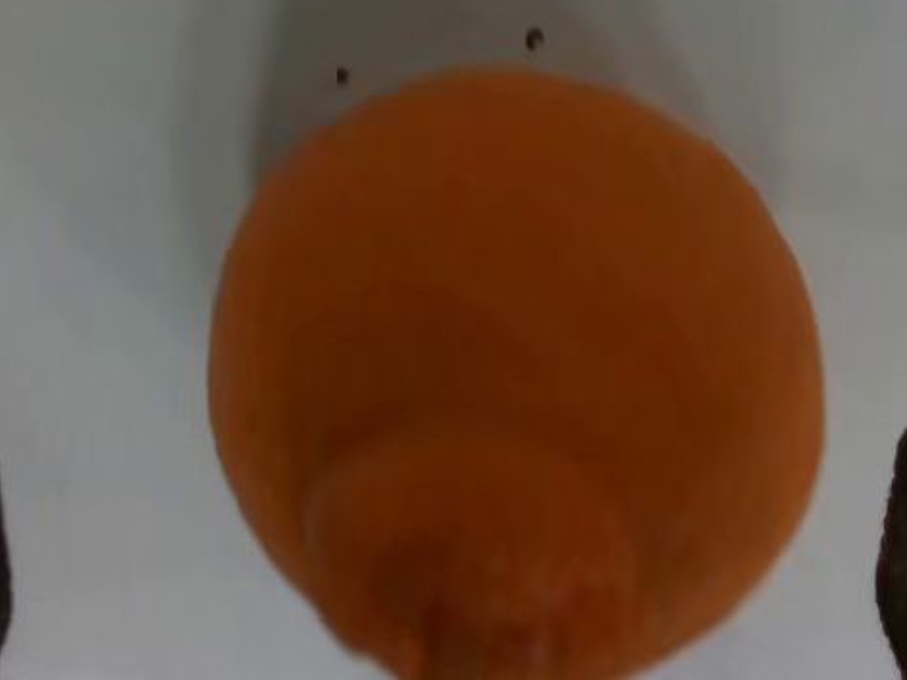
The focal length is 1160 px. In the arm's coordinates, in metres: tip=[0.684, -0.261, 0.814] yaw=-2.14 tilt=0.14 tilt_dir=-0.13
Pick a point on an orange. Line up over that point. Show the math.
Orange: pixel (513, 370)
Where the gripper would land: (439, 522)
Error right in the picture ≈ 0.008 m
Error up in the picture ≈ 0.011 m
Picture right, in the arm's axes = (cos(yaw), sin(yaw)) = (cos(-2.14), sin(-2.14)) = (-0.539, -0.842)
Picture up, in the arm's axes = (-sin(yaw), cos(yaw)) = (0.842, -0.539)
Move = error right * picture right + error up * picture up = 0.008 * (-0.539, -0.842) + 0.011 * (0.842, -0.539) = (0.005, -0.013) m
Goal = tip + move = (0.684, -0.261) + (0.005, -0.013) = (0.689, -0.274) m
Distance to move = sqrt(0.005^2 + (-0.013)^2) = 0.014 m
Lined up before moving (within 0.02 m)? 0.014 < 0.02, so yes
